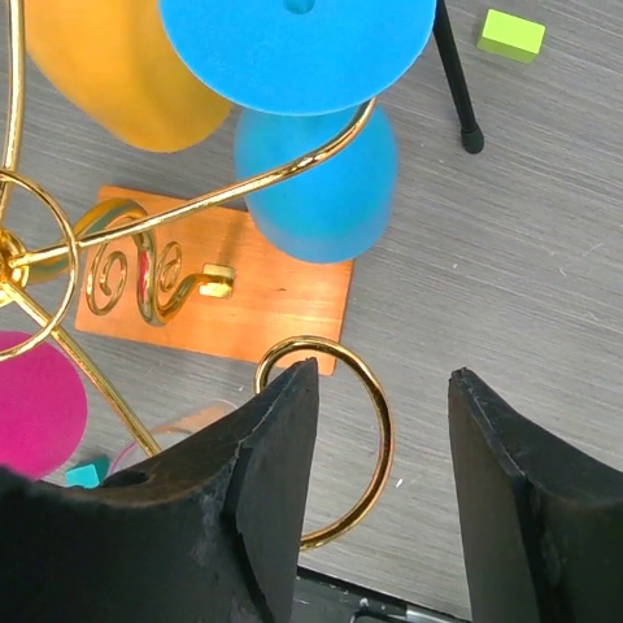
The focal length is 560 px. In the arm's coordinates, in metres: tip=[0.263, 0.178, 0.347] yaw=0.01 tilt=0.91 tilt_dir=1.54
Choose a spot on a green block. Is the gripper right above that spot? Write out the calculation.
Green block: at (513, 35)
Going straight down, the gripper lands at: (366, 343)
Gap right in the picture ≈ 0.122 m
Gap up in the picture ≈ 0.257 m
Picture right, in the arm's axes = (cos(yaw), sin(yaw)) = (cos(0.01), sin(0.01)) = (1.000, 0.010)
Picture up, in the arm's axes = (-sin(yaw), cos(yaw)) = (-0.010, 1.000)
Move = gap right * picture right + gap up * picture up = 0.122 * (1.000, 0.010) + 0.257 * (-0.010, 1.000) = (0.119, 0.258) m
New position = tip + move = (0.263, 0.178) + (0.119, 0.258) = (0.382, 0.436) m
Length of the move = sqrt(0.119^2 + 0.258^2) = 0.284 m
Lined up (within 0.02 m)? 0.284 >= 0.02, so no
